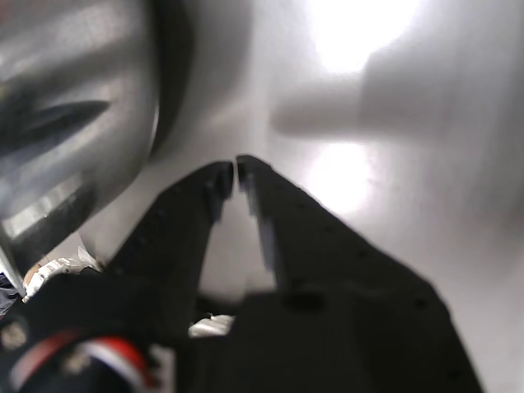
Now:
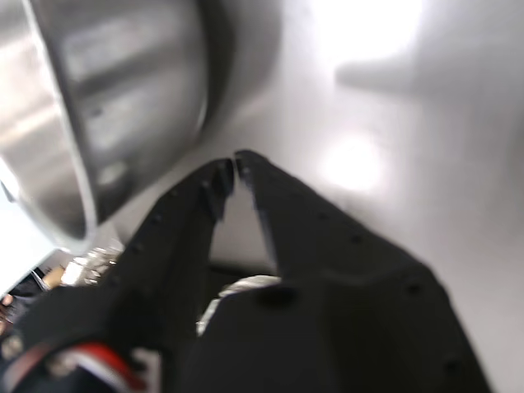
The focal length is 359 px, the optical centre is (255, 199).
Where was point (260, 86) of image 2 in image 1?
[226, 97]
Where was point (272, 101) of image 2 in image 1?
[240, 116]
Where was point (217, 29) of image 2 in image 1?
[177, 26]
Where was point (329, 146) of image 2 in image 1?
[308, 173]
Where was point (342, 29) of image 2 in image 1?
[330, 27]
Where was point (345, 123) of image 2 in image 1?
[329, 146]
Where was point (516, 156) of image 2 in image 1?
out of view
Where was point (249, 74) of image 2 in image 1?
[212, 82]
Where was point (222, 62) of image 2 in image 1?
[181, 66]
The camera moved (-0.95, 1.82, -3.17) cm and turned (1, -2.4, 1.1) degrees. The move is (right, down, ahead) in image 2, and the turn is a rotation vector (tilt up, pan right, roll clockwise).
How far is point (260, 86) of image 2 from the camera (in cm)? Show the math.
Match in image 1: (226, 97)
Lens distortion: small
With the camera's turn undone = (226, 97) rotated by (-1, 2.4, -1.1) degrees = (239, 104)
Disparity in x = 239 - 260 = -21 px
Pixels from centre = 239 - 255 = -16 px
Depth = (focal length * move right - pixels from centre * move ahead) / disparity = (359 * (-0.95) - (-16) * (-3.17)) / (-21) = (-341.05 - 50.72) / (-21) = -391.77 / (-21) = 18.7 cm
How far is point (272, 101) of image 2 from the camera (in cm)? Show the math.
Match in image 1: (240, 116)
Lens distortion: small
With the camera's turn undone = (240, 116) rotated by (-1, 2.4, -1.1) degrees = (254, 123)
Disparity in y = 123 - 101 = 22 px
Pixels from centre = 123 - 199 = -76 px
Depth = (focal length * move down - pixels from centre * move ahead) / disparity = (359 * 1.82 - (-76) * (-3.17)) / 22 = (653.38 - 240.92) / 22 = 412.46 / 22 = 18.7 cm
